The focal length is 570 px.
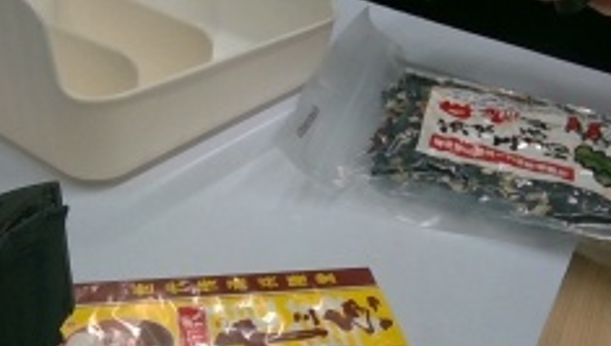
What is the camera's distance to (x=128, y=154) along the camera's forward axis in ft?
0.877

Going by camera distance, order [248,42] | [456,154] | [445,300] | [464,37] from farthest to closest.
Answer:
[464,37] > [248,42] > [456,154] > [445,300]

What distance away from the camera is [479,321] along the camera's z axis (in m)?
0.235

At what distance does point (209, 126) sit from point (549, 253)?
0.190m

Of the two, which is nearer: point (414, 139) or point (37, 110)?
point (37, 110)

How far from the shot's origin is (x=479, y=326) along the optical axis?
0.232m

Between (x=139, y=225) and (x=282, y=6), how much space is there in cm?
23.0

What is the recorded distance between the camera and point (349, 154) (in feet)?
1.079

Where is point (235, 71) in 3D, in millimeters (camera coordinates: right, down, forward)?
(-39, -55, 309)

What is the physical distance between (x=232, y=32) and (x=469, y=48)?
22.6cm

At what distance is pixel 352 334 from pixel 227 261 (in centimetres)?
7.5

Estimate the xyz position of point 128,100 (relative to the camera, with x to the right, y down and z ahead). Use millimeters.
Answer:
(-78, -32, 248)

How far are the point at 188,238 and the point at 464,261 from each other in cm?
12.8

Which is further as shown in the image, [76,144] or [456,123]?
[456,123]

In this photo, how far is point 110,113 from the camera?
0.245 meters

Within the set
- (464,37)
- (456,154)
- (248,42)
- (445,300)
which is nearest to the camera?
(445,300)

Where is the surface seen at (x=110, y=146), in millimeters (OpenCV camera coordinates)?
(-90, -12, 257)

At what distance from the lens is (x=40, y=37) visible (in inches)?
8.75

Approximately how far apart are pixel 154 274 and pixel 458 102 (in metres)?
0.224

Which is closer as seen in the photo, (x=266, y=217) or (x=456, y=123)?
(x=266, y=217)

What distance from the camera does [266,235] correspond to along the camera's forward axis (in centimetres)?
26.1

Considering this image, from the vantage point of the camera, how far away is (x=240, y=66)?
311 millimetres

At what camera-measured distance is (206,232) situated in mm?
256
